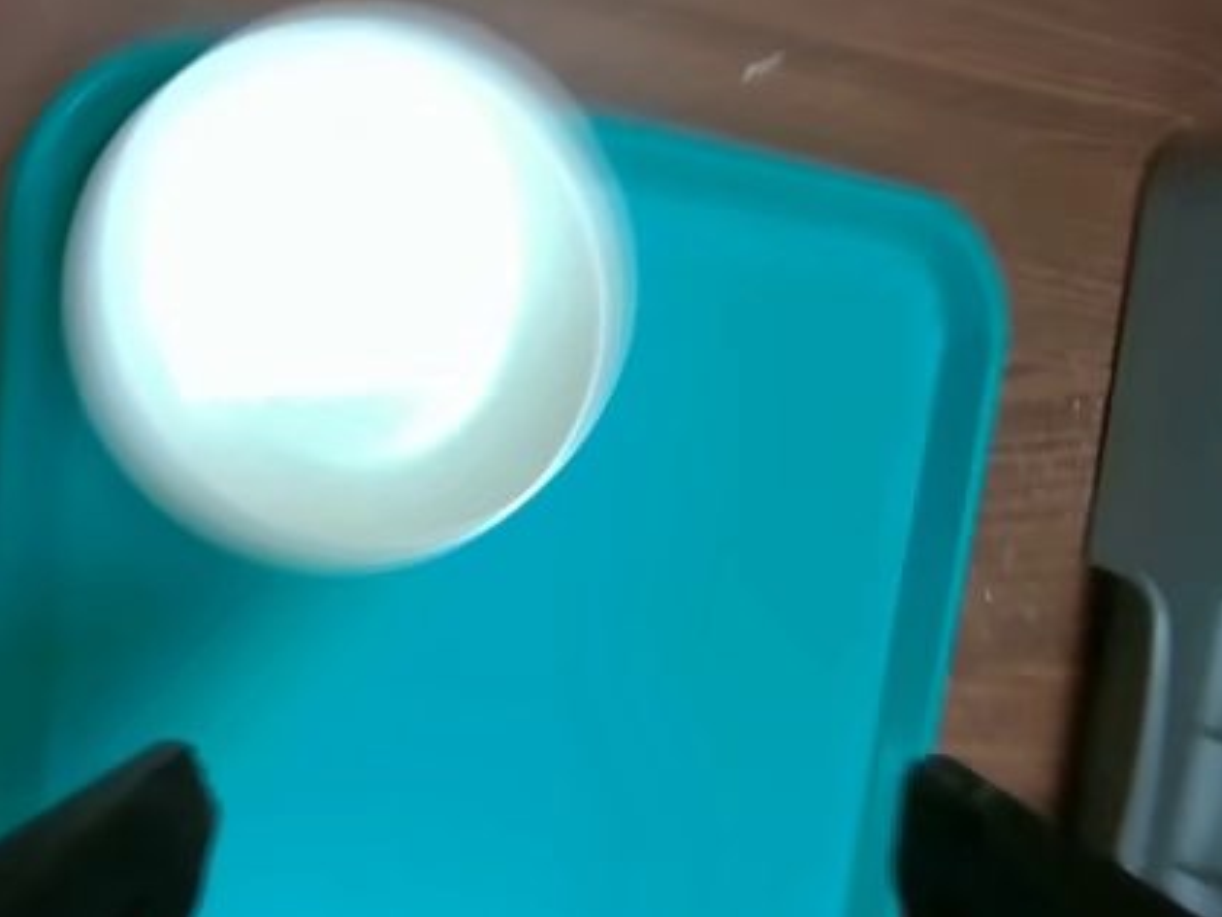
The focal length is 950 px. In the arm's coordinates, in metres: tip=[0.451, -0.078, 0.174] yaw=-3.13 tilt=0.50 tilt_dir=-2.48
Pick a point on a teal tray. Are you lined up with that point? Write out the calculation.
Teal tray: pixel (557, 740)
Where the gripper would land: (322, 518)
Gap right in the image ~ 0.079 m
Gap up in the image ~ -0.089 m
Image right, in the arm's axes = (cos(yaw), sin(yaw)) = (cos(-3.13), sin(-3.13)) = (-1.000, -0.012)
Image up, in the arm's axes = (-sin(yaw), cos(yaw)) = (0.012, -1.000)
Move = gap right * image right + gap up * image up = 0.079 * (-1.000, -0.012) + (-0.089) * (0.012, -1.000) = (-0.080, 0.088) m
Target = tip + move = (0.451, -0.078) + (-0.080, 0.088) = (0.371, 0.010) m
Length of the move = sqrt((-0.080)**2 + 0.088**2) = 0.119 m
Lined up (within 0.02 m)? 0.119 >= 0.02, so no
